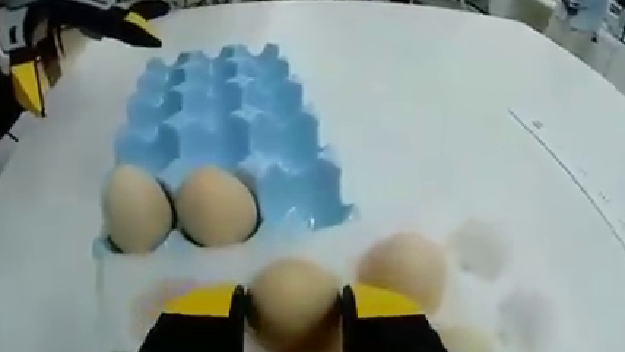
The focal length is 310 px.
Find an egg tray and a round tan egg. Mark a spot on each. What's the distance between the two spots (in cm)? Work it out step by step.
Egg tray: pixel (282, 158), depth ≈ 19.6 cm
Round tan egg: pixel (218, 209), depth ≈ 14.1 cm
Offset in the image plane ≈ 3.6 cm
Depth offset = 19.6 − 14.1 = 5.5 cm
Distance = √(offset in the image plane² + depth offset²) = √(3.6² + 5.5²) = 6.6 cm
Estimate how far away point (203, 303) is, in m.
0.09
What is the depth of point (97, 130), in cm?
25.5
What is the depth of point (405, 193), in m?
0.21
